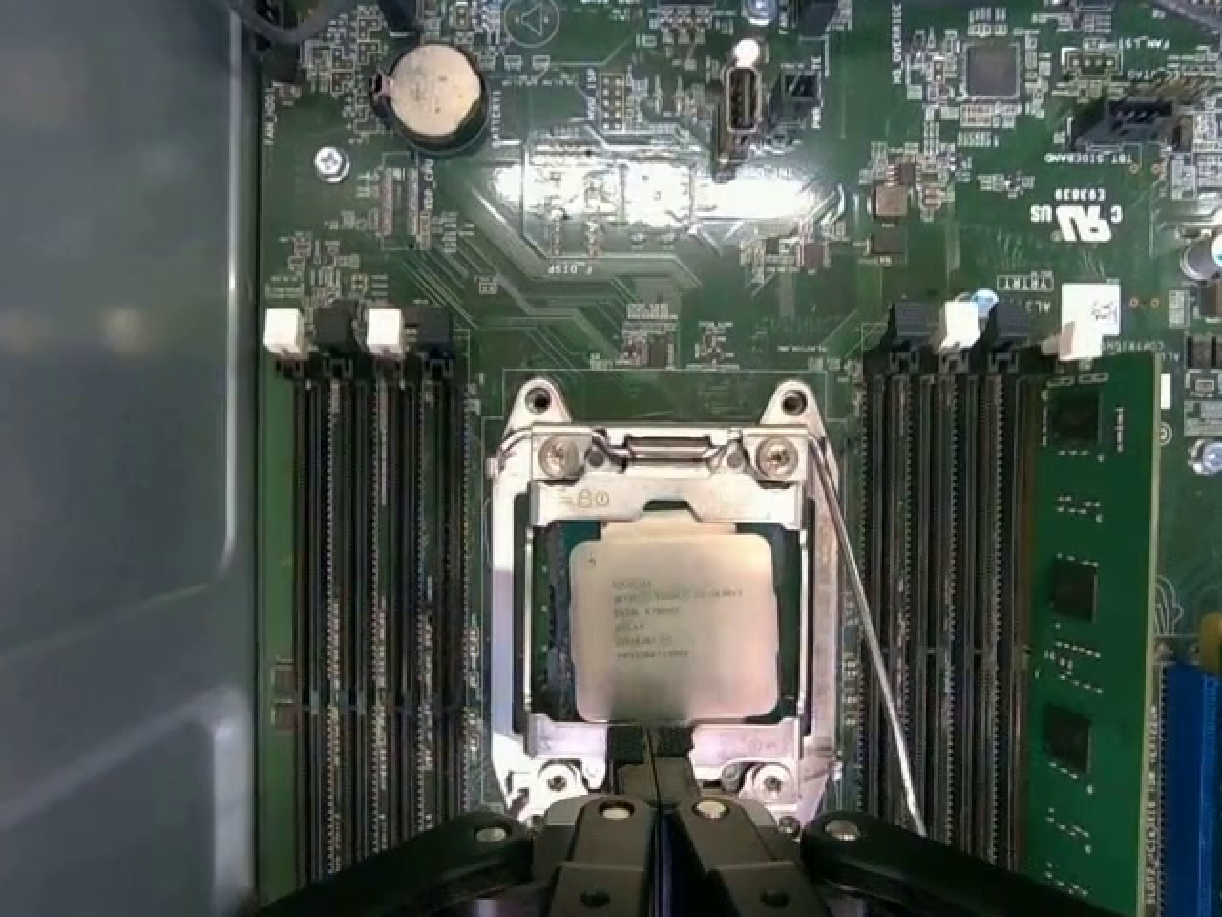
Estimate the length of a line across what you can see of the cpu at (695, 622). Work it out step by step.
Real span ≈ 4.4 cm
Edges: (569, 622), (778, 622)
Span in the image = 778 - 569 = 209 px
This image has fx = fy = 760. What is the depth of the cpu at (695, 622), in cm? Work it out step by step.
Distance from the camera = focal length · real span / span in the image = 760 · 4.4 / 209 = 16.0 cm
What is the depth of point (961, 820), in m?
0.164
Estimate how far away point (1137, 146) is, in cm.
16.6
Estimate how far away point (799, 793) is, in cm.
16.4
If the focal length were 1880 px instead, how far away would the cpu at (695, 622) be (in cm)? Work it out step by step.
Distance from the camera = focal length · real span / span in the image = 1880 · 4.4 / 209 = 39.6 cm
